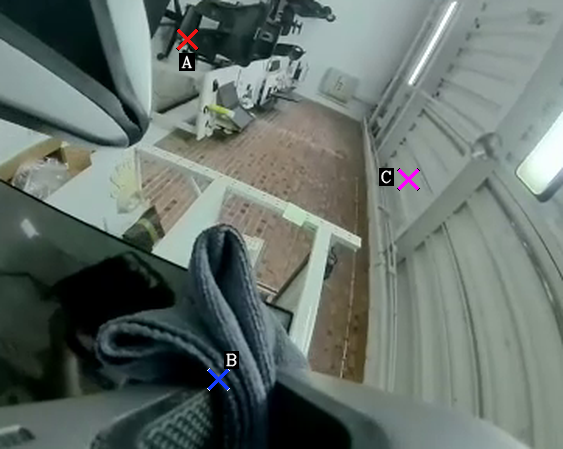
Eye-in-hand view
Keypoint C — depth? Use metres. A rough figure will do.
2.6 metres.

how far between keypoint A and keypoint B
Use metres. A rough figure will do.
2.3 metres.

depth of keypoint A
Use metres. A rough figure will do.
1.6 metres.

